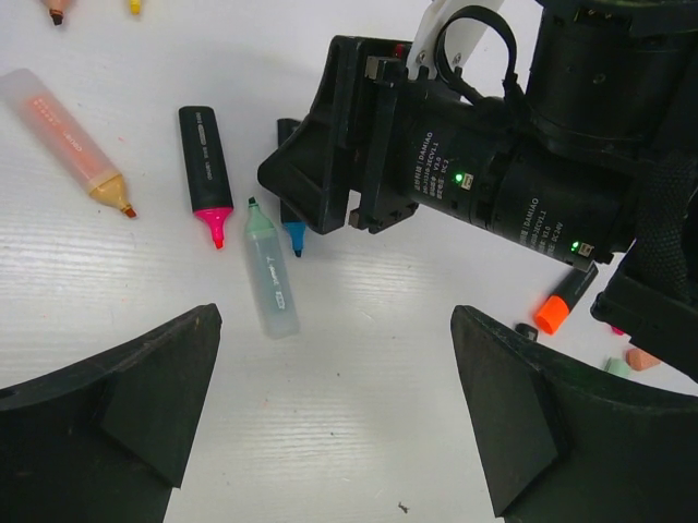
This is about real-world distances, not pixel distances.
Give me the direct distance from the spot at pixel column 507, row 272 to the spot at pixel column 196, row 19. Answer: Close to 34.1 cm.
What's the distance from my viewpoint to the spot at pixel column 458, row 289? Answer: It's roughly 38.8 cm from the lens.
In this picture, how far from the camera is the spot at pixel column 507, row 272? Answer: I'd say 41.6 cm.
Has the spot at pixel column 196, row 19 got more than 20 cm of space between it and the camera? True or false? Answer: true
